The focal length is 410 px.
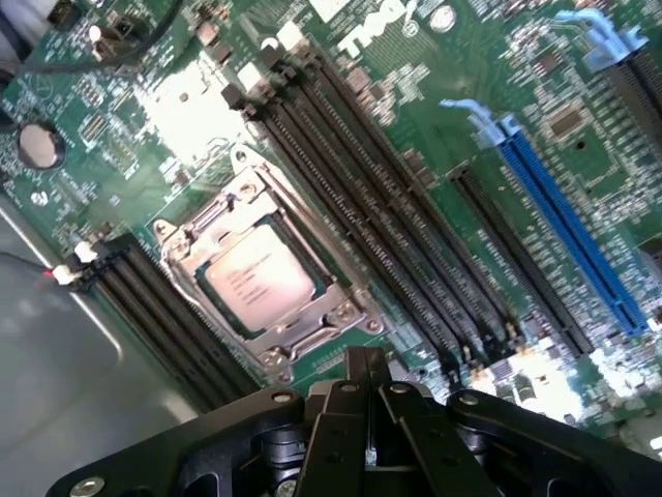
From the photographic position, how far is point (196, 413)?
0.230m

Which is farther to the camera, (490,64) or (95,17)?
(95,17)

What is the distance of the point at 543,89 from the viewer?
0.143 metres

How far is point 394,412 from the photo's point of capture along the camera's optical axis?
0.328ft

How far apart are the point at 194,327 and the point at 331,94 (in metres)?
0.130

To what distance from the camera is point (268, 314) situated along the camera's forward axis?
0.187 meters

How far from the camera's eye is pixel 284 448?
0.335 ft

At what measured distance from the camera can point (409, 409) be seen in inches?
4.01

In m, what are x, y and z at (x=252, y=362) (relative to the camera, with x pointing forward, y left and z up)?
(0.207, 0.040, -0.056)

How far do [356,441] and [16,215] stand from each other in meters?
0.218

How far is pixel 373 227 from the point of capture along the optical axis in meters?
0.168

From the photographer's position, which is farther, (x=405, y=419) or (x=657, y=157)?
(x=657, y=157)

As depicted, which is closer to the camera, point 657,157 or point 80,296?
point 657,157

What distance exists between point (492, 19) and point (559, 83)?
0.032 metres

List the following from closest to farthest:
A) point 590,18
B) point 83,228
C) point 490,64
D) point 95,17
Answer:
point 590,18, point 490,64, point 95,17, point 83,228

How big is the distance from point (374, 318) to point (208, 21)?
0.141 meters

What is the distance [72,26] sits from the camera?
174 millimetres

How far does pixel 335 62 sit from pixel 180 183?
87 mm

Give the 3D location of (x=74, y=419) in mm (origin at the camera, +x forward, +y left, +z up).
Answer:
(180, 114, -75)

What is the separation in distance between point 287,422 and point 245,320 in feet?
0.310

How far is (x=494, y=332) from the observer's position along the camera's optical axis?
16.9 centimetres

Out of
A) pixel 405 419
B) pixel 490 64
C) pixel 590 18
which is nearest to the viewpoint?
pixel 405 419

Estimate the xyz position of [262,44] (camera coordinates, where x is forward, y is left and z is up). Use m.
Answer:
(0.158, 0.027, 0.082)
